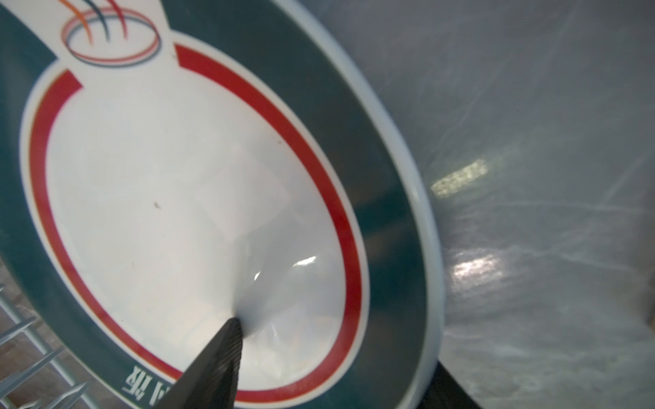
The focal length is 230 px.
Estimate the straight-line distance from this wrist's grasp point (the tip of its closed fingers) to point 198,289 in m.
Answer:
0.052

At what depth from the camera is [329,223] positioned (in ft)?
0.234

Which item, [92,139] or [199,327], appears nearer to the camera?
[92,139]

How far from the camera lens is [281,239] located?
0.080 m

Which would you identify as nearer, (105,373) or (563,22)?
(563,22)

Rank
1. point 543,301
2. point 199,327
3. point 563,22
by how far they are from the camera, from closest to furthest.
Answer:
point 563,22, point 543,301, point 199,327

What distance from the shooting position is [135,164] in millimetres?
79

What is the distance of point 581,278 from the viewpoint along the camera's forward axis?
0.238ft

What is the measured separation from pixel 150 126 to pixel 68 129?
0.109 feet

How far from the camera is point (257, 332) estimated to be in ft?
0.322

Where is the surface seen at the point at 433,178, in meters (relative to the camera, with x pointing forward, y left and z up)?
(0.075, -0.037, 0.006)

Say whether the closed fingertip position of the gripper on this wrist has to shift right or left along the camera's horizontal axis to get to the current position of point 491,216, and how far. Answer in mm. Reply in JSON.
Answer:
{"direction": "right", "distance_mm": 56}

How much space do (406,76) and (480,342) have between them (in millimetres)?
96

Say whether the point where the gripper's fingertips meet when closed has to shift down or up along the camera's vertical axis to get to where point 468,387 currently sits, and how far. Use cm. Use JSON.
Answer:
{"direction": "down", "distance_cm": 2.4}

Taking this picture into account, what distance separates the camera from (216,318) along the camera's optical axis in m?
0.101

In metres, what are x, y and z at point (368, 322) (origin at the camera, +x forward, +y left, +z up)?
(0.074, -0.016, -0.038)

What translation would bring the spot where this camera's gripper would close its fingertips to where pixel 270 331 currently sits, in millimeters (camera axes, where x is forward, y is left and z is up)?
(2, 20, -2)

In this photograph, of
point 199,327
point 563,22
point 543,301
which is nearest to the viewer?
point 563,22

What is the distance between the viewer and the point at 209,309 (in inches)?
3.95

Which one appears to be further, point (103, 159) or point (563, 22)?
point (103, 159)

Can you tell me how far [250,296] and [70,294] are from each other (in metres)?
0.096

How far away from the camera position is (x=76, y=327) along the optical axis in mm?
115

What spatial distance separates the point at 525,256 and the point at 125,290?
0.163 metres

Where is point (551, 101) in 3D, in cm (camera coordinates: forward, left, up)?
(6.1, -6.2, 2.4)

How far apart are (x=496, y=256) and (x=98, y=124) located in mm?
139

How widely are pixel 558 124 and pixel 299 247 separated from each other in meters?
0.082

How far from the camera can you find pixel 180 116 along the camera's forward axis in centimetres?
6.9
